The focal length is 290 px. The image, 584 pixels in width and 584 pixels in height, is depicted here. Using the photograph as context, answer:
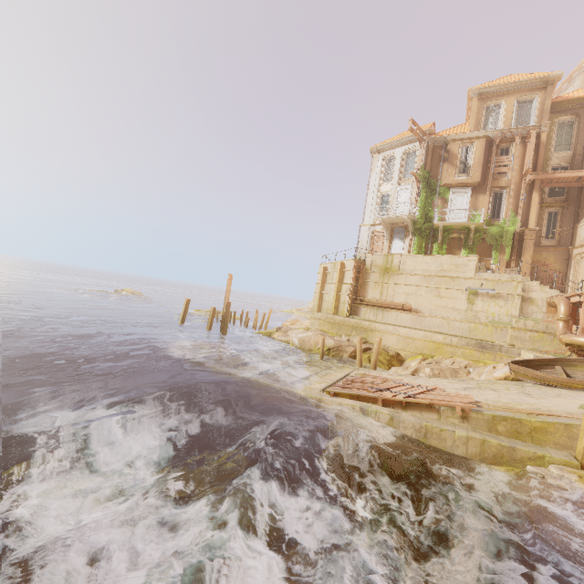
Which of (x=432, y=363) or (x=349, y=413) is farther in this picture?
(x=432, y=363)

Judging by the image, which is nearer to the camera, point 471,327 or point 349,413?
point 349,413

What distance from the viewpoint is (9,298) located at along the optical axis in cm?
3256

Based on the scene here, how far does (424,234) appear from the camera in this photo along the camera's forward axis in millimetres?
26625

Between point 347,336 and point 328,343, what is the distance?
178cm

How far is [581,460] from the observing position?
26.6 feet

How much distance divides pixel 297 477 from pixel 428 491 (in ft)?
12.0

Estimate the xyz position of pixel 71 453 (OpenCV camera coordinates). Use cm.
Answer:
(-533, 390, 707)

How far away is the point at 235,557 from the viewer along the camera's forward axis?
475 cm

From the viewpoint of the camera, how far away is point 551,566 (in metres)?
5.71

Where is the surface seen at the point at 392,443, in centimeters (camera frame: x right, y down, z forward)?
(346, 521, 1002)

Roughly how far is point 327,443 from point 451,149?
90.0ft

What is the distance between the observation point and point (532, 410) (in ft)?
31.7

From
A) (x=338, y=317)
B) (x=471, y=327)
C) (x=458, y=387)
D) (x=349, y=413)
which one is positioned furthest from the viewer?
(x=338, y=317)

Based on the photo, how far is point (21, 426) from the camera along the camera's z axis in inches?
334

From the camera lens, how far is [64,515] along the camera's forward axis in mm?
4992

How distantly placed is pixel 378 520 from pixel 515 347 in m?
15.7

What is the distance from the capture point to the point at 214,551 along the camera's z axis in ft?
15.5

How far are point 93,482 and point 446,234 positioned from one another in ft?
91.1

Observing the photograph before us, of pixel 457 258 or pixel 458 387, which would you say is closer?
pixel 458 387

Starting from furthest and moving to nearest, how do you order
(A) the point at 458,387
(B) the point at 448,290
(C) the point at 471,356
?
(B) the point at 448,290 → (C) the point at 471,356 → (A) the point at 458,387

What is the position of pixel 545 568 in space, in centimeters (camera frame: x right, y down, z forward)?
(490, 536, 565)

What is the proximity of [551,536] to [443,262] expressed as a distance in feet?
57.8
